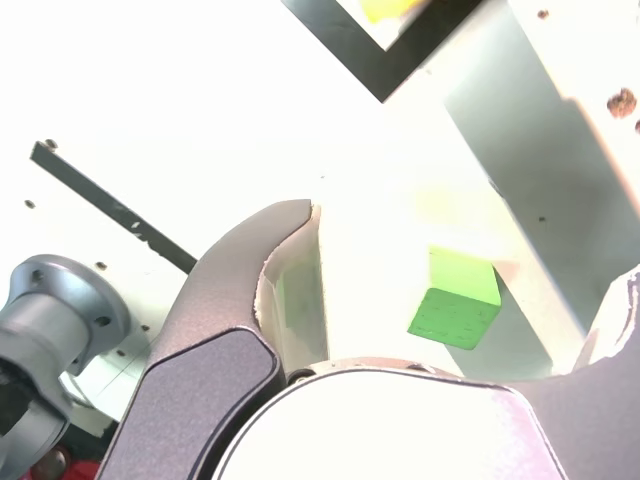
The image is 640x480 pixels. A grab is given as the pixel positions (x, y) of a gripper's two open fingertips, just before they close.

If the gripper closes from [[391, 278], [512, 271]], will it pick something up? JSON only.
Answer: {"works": true}

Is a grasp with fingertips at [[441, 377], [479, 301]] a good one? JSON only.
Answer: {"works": false, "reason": "finger_hits_object"}

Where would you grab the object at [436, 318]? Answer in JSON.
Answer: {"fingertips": [[393, 286], [509, 276]]}

